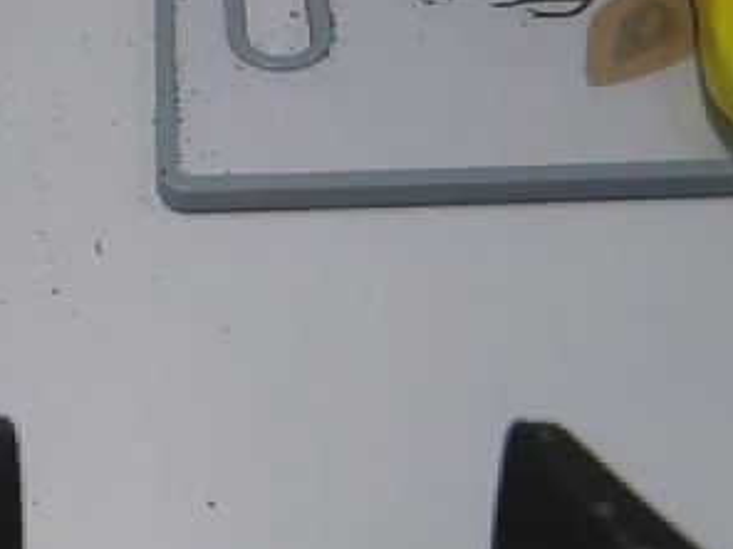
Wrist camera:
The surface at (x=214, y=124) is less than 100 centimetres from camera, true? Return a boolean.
True
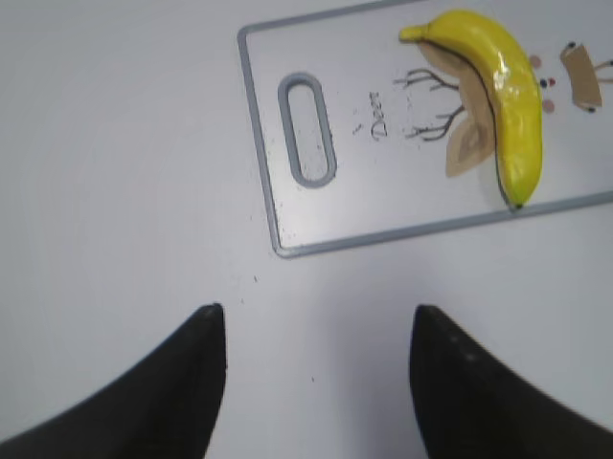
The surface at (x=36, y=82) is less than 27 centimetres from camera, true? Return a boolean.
False
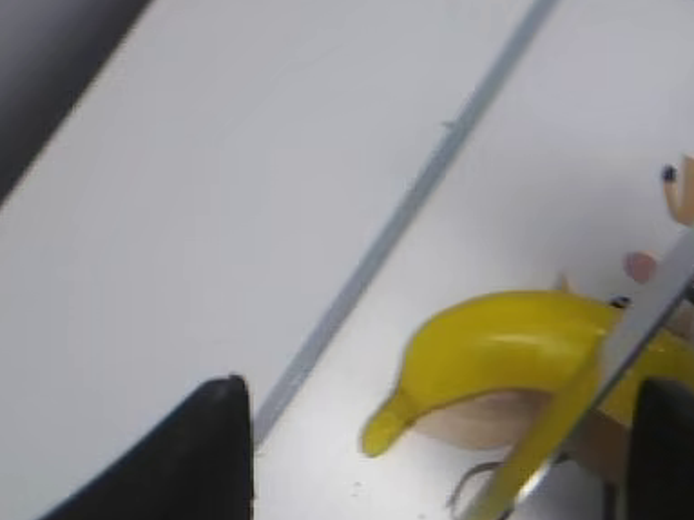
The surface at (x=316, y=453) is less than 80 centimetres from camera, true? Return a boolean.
True
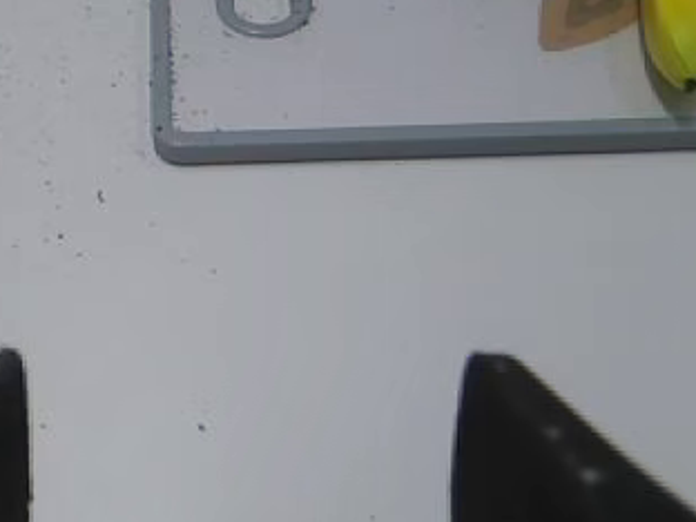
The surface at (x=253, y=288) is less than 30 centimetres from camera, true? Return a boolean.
False
